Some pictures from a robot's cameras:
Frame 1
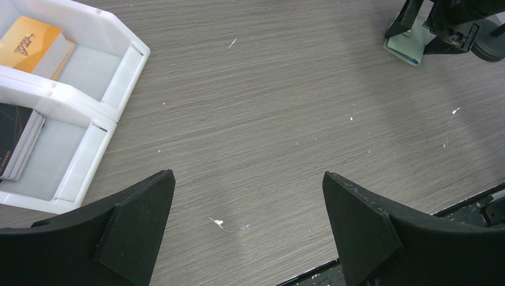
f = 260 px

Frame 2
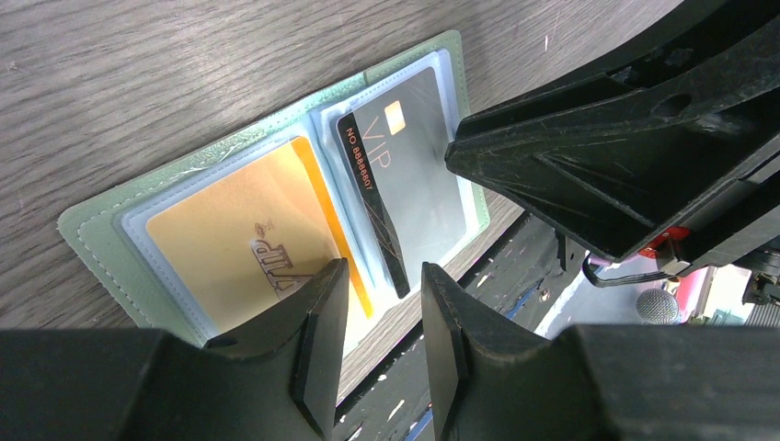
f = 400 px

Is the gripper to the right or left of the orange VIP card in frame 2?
right
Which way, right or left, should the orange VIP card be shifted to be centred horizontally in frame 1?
right
